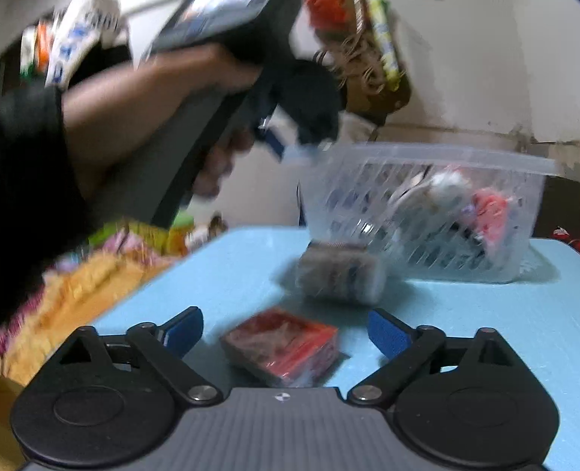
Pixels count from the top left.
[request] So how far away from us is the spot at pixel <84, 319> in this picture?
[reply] 0.548 m
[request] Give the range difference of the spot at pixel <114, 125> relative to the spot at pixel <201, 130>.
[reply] -0.042 m
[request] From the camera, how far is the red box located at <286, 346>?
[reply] 0.145 m
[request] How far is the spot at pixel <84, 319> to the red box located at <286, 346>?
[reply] 0.673 m
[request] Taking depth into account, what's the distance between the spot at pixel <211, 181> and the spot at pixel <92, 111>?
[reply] 0.076 m
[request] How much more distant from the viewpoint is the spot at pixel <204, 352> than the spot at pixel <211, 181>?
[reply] 0.038 m
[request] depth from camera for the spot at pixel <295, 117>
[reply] 0.194 m
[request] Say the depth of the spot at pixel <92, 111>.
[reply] 0.075 m
